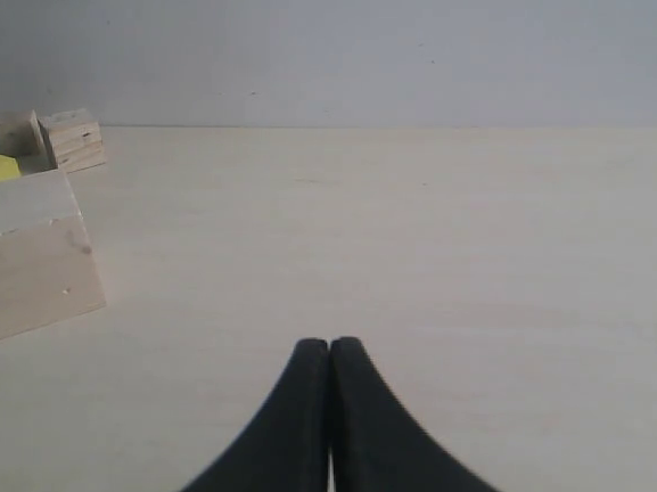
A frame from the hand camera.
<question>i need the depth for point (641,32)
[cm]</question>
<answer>Around 60.5cm.</answer>
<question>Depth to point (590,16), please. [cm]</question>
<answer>Around 59.8cm.</answer>
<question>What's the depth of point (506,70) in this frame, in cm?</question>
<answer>Around 63.5cm.</answer>
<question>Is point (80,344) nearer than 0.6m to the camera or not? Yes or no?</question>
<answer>Yes.</answer>
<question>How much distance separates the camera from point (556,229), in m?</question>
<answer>Around 0.494m.</answer>
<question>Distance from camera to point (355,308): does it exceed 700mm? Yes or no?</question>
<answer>No.</answer>
